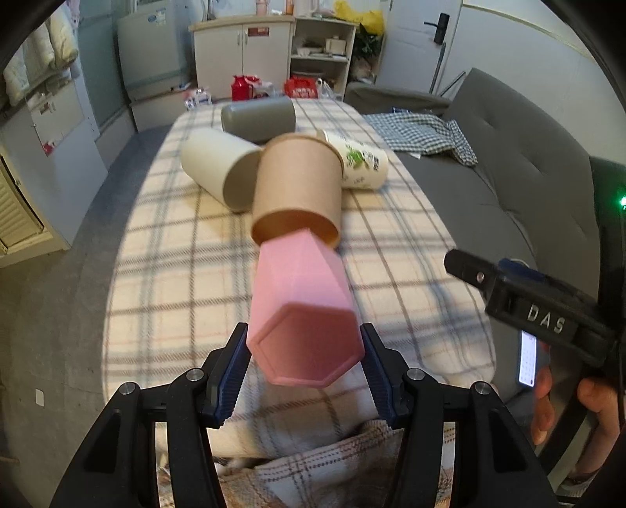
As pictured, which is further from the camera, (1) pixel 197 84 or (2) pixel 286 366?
(1) pixel 197 84

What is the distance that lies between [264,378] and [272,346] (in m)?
0.091

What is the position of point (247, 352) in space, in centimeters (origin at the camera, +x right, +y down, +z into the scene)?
(-2.5, 3.9, 10.2)

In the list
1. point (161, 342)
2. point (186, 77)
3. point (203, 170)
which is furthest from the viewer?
point (186, 77)

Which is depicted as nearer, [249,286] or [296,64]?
[249,286]

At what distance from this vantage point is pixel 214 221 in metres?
0.243

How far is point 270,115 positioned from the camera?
0.290 meters

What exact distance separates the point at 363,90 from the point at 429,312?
3.413ft

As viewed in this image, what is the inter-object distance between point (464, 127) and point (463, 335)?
1.078 m

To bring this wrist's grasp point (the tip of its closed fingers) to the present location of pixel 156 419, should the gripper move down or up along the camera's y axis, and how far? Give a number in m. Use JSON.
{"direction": "down", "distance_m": 0.019}

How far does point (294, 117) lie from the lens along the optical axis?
0.990 ft

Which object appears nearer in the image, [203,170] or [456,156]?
[203,170]

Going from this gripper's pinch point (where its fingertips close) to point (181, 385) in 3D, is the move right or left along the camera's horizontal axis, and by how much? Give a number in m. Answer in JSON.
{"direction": "left", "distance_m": 0.042}

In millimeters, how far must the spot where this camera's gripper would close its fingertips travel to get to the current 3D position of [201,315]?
103

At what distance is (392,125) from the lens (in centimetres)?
82.8

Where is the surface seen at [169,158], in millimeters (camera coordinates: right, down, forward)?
(-210, -169, 305)

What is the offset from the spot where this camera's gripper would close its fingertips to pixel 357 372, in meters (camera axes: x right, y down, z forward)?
(0.041, 0.047, 0.040)

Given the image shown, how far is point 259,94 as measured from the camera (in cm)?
133.0

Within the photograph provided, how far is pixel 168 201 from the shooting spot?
0.254 meters

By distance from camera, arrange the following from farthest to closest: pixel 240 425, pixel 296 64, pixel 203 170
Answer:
pixel 296 64
pixel 203 170
pixel 240 425

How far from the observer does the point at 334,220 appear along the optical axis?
17.7cm

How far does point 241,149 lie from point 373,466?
0.278 metres

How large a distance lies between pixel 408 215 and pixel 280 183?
0.579 feet

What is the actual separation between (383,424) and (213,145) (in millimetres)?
286

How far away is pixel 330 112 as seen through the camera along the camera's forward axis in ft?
1.405

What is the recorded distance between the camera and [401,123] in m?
0.812

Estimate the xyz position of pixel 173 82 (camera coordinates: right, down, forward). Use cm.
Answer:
(-96.1, -135.4, 117.0)
